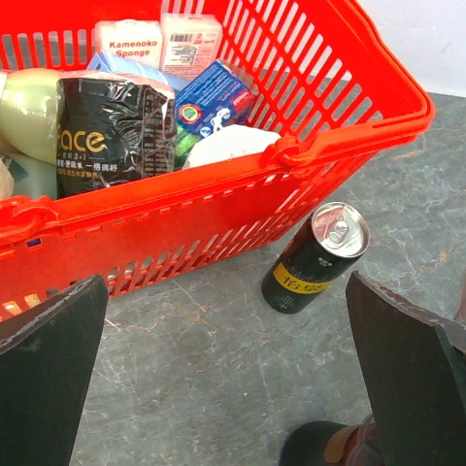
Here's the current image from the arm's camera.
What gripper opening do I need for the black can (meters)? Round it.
About 0.05 m.
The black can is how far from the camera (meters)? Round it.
About 0.36 m.
